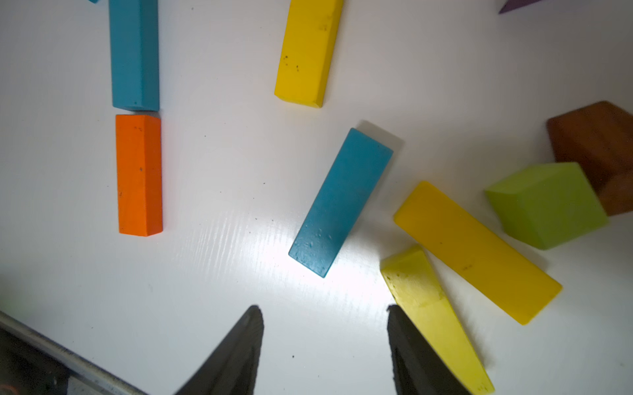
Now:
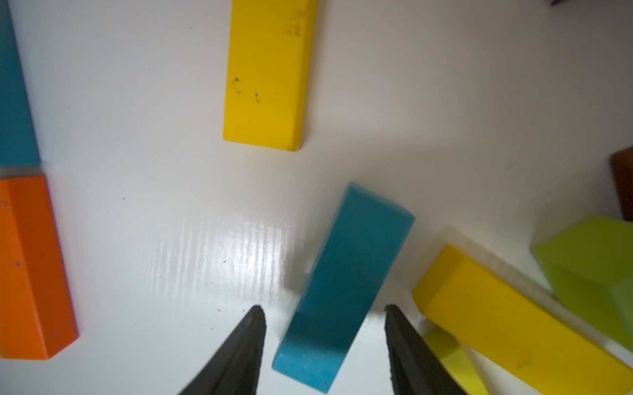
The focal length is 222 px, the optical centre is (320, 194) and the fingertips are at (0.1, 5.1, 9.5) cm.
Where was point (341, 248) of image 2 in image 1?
[341, 170]
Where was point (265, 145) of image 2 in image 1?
[300, 102]
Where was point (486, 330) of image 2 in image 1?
[440, 238]
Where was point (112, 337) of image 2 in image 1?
[183, 232]
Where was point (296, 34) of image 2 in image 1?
[325, 30]
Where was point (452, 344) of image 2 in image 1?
[414, 246]
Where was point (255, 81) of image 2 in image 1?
[297, 58]
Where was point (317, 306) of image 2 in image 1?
[322, 211]
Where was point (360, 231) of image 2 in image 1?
[355, 160]
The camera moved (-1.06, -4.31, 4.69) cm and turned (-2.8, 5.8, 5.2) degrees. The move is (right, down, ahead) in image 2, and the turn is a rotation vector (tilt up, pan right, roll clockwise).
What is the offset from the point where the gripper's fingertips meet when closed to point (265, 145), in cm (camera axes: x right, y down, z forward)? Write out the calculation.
Same point in image 1: (300, 102)
Lens distortion: small, but non-square pixels can throw off triangulation
Depth by eye: about 8.9 cm
Right of the camera: about -2.2 cm
Down from the camera: about -1.8 cm
Offset = (right, down, depth) - fingertips = (-2.2, -1.8, 8.9) - (0.1, 5.1, 9.5) = (-2.3, -6.9, -0.6) cm
Between the fingers? no
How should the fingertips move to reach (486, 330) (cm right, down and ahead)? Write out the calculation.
Same point in image 1: (440, 238)
Lens distortion: small
Corrected for the turn = (440, 238) rotated by (2.8, -5.8, -5.2) degrees = (414, 216)
Disparity in y = 216 - 330 = -114 px
Pixels from centre = 216 - 194 = 22 px
Depth = (focal length * move down - pixels from centre * move ahead) / disparity = (222 * (-4.31) - 22 * 4.69) / (-114) = (-956.82 - 103.18) / (-114) = -1060 / (-114) = 9.3 cm
Right of the camera: about 7.0 cm
Down from the camera: about 5.4 cm
Offset = (right, down, depth) - fingertips = (7.0, 5.4, 9.3) - (0.1, 5.1, 9.5) = (6.9, 0.3, -0.2) cm
Between the fingers? no
